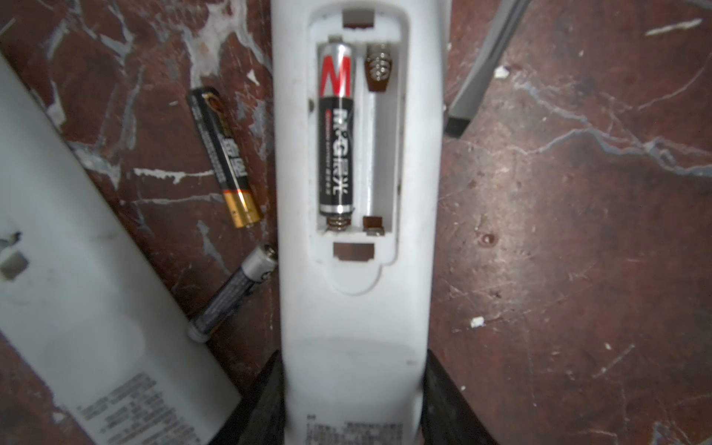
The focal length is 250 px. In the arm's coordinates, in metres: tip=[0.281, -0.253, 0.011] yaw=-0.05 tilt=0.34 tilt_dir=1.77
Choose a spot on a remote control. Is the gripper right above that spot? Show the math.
Remote control: at (354, 347)
Where the gripper would land: (352, 366)
Gap right in the image ≈ 0.001 m
Gap up in the image ≈ 0.018 m
Image right, in the arm's axes = (cos(yaw), sin(yaw)) = (cos(-0.05), sin(-0.05)) = (0.999, -0.050)
Image up, in the arm's axes = (-sin(yaw), cos(yaw)) = (0.050, 0.999)
Move = gap right × image right + gap up × image up = 0.001 × (0.999, -0.050) + 0.018 × (0.050, 0.999) = (0.002, 0.018) m
Goal = tip + move = (0.281, -0.253) + (0.002, 0.018) = (0.283, -0.235) m
Length of the move = √(0.002² + 0.018²) = 0.018 m
Lined up (within 0.02 m)? 0.018 < 0.02, so yes
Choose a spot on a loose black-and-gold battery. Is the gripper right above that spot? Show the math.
Loose black-and-gold battery: at (225, 154)
Where the gripper would land: (352, 366)
Gap right in the image ≈ -0.041 m
Gap up in the image ≈ 0.072 m
Image right, in the arm's axes = (cos(yaw), sin(yaw)) = (cos(-0.05), sin(-0.05)) = (0.999, -0.050)
Image up, in the arm's axes = (-sin(yaw), cos(yaw)) = (0.050, 0.999)
Move = gap right × image right + gap up × image up = -0.041 × (0.999, -0.050) + 0.072 × (0.050, 0.999) = (-0.037, 0.074) m
Goal = tip + move = (0.281, -0.253) + (-0.037, 0.074) = (0.244, -0.179) m
Length of the move = √((-0.037)² + 0.074²) = 0.083 m
Lined up (within 0.02 m)? 0.083 ≥ 0.02, so no
